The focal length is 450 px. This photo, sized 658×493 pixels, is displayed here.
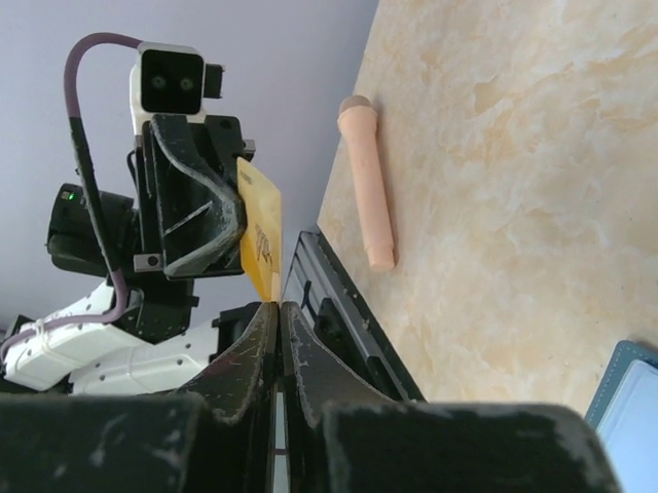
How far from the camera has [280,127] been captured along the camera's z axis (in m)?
0.72

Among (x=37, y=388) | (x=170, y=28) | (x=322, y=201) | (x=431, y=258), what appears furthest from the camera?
(x=322, y=201)

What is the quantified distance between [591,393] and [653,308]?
2.19 inches

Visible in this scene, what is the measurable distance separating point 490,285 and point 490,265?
14mm

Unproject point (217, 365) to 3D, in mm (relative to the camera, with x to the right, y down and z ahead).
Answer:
(-23, 25, 90)

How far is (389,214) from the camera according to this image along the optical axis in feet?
1.63

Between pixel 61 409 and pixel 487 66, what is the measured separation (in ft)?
1.33

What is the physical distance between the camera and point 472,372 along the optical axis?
1.095 feet

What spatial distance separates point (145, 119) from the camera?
285 mm

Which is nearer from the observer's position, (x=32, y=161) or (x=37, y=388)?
(x=37, y=388)

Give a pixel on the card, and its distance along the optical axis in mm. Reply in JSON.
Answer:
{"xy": [260, 231], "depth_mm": 181}

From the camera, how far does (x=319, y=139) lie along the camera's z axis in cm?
73.8

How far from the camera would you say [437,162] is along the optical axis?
0.42 meters

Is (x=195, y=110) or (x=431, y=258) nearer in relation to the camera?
(x=195, y=110)

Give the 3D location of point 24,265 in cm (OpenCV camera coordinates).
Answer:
(-50.4, 3.1, 69.1)

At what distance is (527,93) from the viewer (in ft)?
1.06

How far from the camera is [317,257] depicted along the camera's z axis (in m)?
0.69

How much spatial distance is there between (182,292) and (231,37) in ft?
1.46
